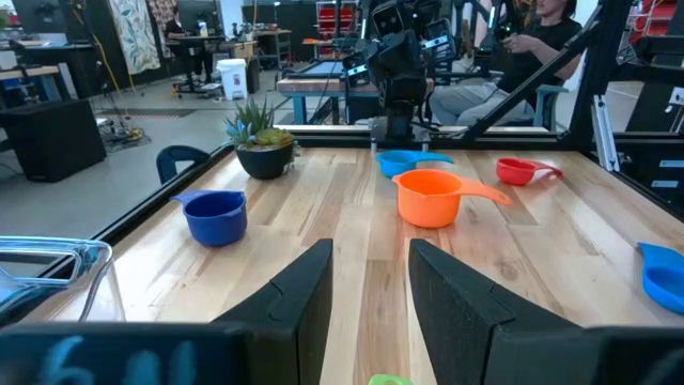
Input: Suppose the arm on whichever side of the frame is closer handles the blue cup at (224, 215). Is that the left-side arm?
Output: yes
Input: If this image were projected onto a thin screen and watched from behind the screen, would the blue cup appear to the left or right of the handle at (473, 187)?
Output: right
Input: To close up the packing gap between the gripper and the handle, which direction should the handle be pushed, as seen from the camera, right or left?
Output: left
